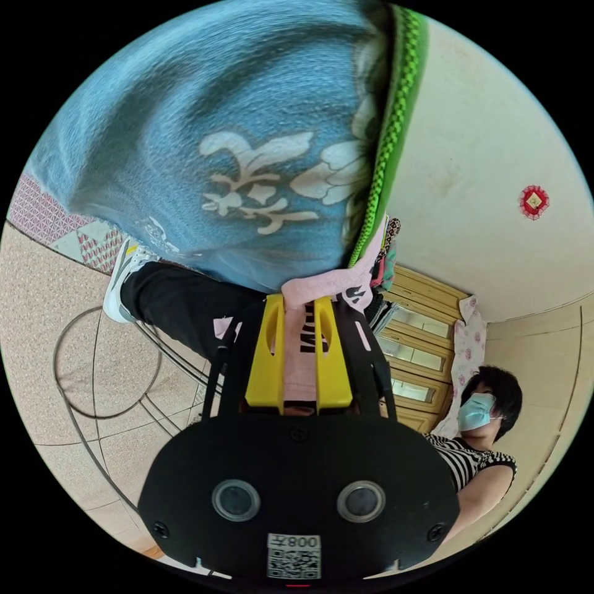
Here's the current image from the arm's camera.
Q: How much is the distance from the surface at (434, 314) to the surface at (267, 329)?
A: It comes to 2.00 m.
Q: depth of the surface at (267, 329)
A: Somewhere near 0.09 m.
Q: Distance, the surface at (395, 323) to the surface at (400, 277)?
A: That's roughly 0.47 m.
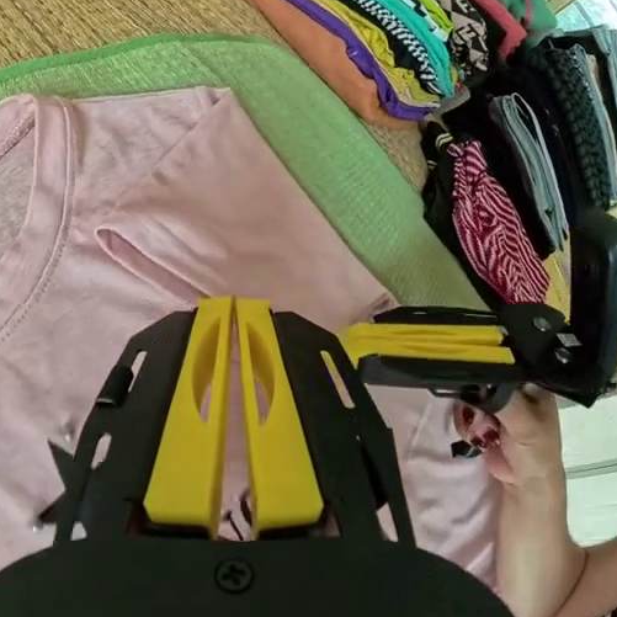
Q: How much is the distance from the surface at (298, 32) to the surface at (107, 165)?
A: It comes to 0.34 m.
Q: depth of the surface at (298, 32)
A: Somewhere near 0.36 m.
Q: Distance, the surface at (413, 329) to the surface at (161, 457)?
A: That's roughly 0.15 m.
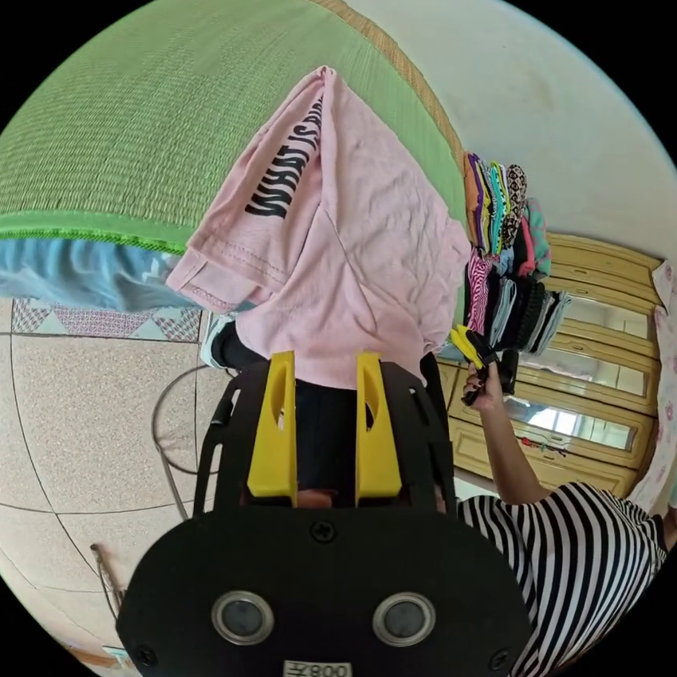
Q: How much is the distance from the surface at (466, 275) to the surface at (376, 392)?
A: It comes to 0.78 m.
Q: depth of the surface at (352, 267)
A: Somewhere near 0.24 m.
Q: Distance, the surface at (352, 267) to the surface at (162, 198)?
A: That's roughly 0.19 m.
